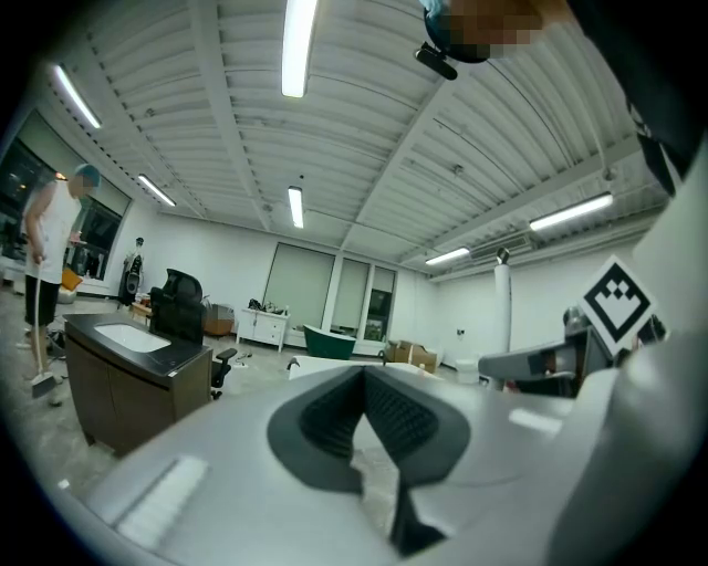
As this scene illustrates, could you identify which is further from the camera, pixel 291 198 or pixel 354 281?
pixel 354 281

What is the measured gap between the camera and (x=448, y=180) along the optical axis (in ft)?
5.530

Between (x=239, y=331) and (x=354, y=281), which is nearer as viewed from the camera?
(x=239, y=331)

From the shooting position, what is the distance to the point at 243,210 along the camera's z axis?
301.9 centimetres

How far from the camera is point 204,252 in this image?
3183 millimetres

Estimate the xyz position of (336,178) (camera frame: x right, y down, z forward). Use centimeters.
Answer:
(-26.7, -139.7, 201.8)

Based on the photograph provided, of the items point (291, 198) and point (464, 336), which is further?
point (464, 336)

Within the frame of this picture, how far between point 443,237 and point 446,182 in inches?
52.47

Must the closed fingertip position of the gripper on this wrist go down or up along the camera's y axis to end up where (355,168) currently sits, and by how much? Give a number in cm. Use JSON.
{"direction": "up", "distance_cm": 144.7}

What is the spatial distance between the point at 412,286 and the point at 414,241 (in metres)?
1.607

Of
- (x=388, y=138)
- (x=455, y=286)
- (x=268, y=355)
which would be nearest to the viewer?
(x=388, y=138)

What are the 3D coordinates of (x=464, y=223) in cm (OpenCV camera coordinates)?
(178.5, -97.3, 240.8)

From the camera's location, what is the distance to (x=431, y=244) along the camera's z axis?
10.457ft

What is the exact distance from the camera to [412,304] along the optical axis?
455.3cm

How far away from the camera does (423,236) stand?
10.311ft

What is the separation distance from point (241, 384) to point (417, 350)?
121.16 inches

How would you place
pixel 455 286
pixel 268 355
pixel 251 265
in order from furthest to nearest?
1. pixel 455 286
2. pixel 251 265
3. pixel 268 355

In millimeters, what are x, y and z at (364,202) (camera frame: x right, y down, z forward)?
(115, -1175, 2318)

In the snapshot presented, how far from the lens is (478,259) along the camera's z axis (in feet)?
10.288

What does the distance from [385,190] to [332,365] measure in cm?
229.8

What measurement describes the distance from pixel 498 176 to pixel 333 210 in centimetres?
249.3

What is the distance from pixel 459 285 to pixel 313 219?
3.993 m

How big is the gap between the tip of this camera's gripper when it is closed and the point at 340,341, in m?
3.424

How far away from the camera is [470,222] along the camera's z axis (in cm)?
226.6

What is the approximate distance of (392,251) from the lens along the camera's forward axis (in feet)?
13.622

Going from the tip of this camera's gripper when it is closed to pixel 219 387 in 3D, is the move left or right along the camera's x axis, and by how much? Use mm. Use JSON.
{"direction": "left", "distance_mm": 1003}

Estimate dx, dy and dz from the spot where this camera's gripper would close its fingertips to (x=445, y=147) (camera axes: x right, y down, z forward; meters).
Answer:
(0.878, -1.405, 1.168)
